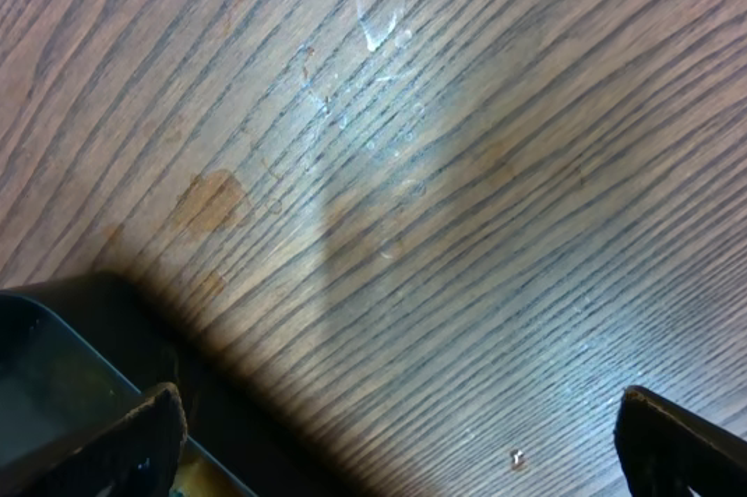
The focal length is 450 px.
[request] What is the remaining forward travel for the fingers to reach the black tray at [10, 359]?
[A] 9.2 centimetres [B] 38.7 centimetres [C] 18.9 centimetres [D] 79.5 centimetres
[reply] A
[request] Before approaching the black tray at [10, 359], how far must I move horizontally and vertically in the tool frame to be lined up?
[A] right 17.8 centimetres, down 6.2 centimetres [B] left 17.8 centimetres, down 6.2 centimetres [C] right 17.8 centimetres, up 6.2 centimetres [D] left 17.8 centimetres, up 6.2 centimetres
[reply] B
